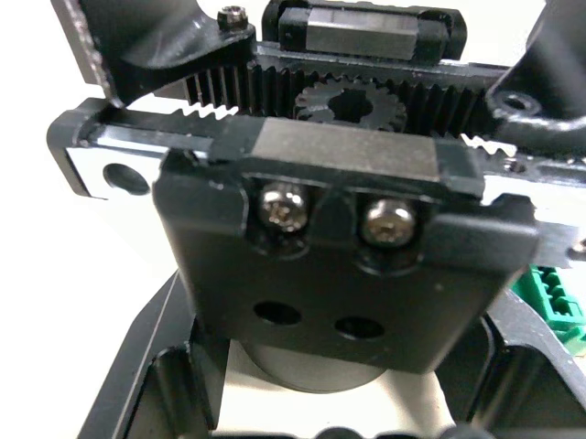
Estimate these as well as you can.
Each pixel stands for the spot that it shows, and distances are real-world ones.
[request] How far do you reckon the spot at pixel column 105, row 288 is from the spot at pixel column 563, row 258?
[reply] 10.6 cm
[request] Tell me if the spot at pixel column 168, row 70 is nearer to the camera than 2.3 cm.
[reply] No
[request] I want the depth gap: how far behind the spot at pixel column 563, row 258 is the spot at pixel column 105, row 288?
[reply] 4.8 cm
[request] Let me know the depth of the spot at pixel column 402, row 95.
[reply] 6.5 cm
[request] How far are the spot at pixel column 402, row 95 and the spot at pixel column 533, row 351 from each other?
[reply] 5.0 cm
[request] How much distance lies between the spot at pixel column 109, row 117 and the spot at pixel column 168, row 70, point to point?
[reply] 1.4 cm
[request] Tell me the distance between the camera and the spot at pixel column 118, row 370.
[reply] 5.9 cm
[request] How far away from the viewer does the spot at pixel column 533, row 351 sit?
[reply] 6.1 cm
